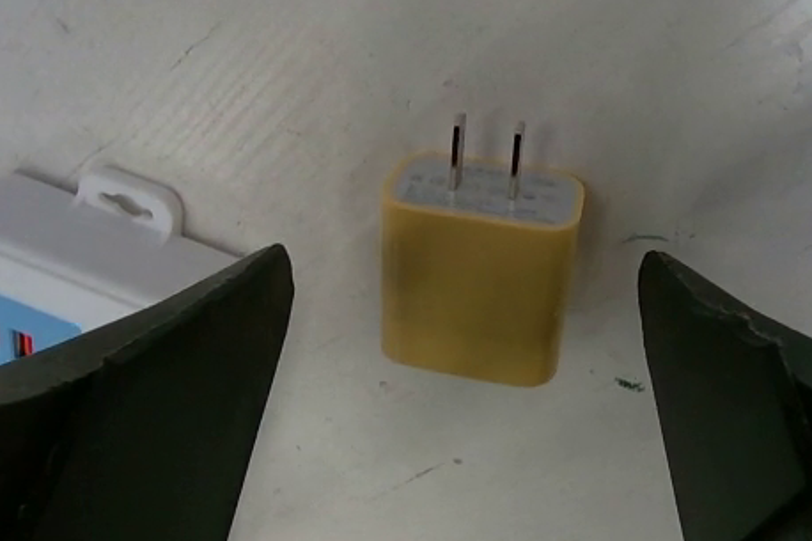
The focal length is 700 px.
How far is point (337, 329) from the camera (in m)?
0.195
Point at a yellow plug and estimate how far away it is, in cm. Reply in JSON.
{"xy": [479, 235], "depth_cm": 13.9}
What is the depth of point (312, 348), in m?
0.200
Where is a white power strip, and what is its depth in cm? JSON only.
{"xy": [34, 265], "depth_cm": 16.4}
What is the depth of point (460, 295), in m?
0.146
